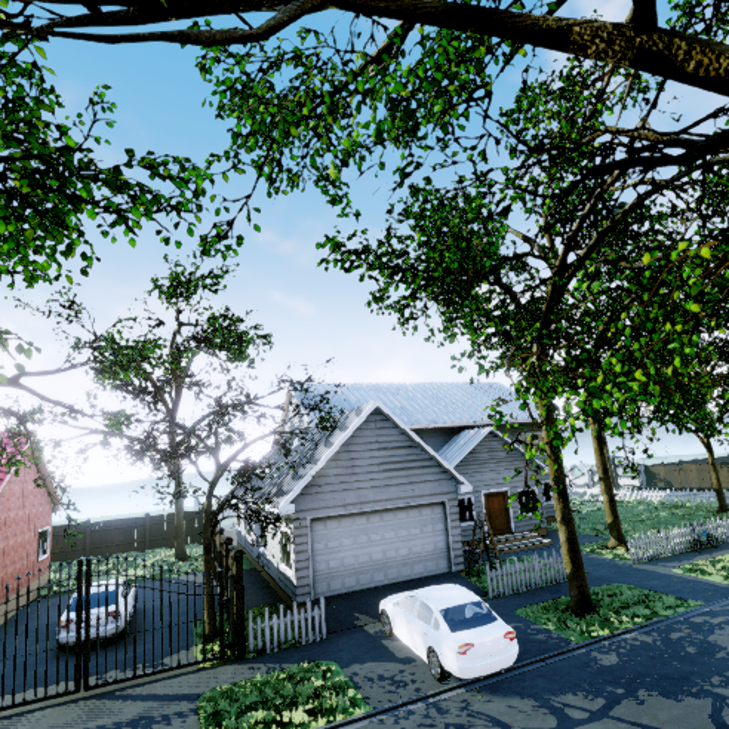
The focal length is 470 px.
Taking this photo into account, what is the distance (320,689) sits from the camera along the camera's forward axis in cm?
980

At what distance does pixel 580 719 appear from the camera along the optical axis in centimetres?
771

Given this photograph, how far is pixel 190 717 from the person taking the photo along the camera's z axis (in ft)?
30.7

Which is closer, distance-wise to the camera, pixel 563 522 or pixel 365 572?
pixel 563 522

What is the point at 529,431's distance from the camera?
2842 cm

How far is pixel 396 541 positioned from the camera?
16.0m

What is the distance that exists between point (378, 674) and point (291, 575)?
5549mm

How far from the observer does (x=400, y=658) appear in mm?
10946

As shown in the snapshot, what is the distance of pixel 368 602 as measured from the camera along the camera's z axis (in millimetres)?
14302

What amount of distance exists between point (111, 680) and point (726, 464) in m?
46.6

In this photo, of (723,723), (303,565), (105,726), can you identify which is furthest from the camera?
(303,565)

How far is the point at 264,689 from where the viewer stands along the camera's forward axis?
10.2 metres

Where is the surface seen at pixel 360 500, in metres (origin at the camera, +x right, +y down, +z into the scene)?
(-0.05, 4.62, 15.78)

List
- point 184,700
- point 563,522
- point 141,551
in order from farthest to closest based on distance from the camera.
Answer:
point 141,551 > point 563,522 > point 184,700

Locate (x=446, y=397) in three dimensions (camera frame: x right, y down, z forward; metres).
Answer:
(5.40, 2.27, 29.94)

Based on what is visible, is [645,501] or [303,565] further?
[645,501]

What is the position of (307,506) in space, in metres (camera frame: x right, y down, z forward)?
(-1.75, 4.59, 15.16)

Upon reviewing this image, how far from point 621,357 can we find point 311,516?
1182 centimetres

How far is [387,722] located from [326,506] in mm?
7347

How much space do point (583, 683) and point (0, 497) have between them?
1935cm

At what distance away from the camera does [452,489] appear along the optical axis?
17.0 meters

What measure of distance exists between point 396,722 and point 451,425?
18331 mm

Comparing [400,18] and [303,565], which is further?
[303,565]
